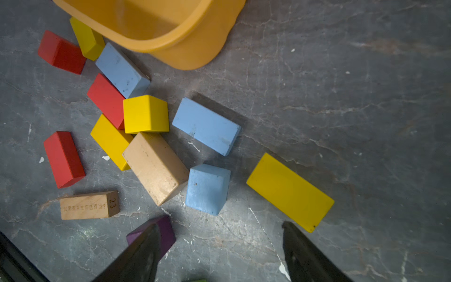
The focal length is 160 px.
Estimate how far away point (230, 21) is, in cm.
13.4
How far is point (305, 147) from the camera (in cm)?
13.6
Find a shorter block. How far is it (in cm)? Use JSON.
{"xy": [209, 180], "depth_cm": 12.7}
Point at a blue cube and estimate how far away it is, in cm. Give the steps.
Pixel: (207, 126)
Edges: (177, 111), (234, 141)
Size in pixels = sqrt((234 - 177)**2 + (141 - 111)**2) = 64 px
Physical size ~ 6.1 cm
Distance = focal length * physical size / size in pixels = 160 * 6.1 / 64 = 15.2 cm
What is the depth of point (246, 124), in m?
0.15
